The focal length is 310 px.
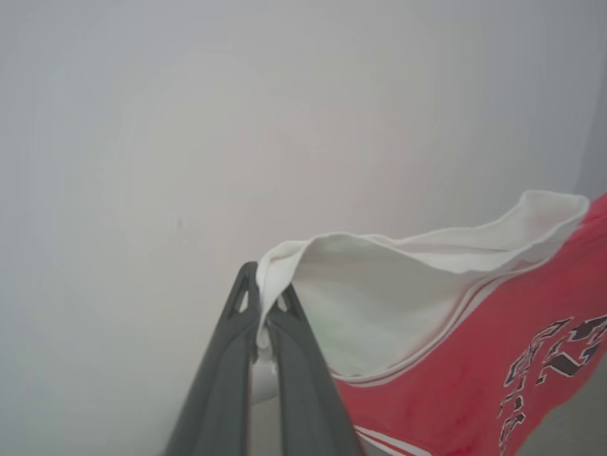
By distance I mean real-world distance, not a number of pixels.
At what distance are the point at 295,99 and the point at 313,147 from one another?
0.191 ft

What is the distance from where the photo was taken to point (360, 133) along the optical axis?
36.9 cm

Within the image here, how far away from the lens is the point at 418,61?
342 millimetres

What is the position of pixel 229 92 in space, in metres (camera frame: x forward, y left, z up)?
(0.306, 0.075, 0.138)

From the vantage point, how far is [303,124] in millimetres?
342

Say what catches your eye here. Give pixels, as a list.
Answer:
- plain pale wall [53, 158]

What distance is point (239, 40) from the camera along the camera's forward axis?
0.307m

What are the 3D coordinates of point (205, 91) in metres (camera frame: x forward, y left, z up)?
(0.304, 0.100, 0.140)

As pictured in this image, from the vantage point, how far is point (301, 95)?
324mm

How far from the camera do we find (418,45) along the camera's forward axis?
338 mm

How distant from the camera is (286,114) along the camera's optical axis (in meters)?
0.329

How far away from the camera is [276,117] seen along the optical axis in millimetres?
328
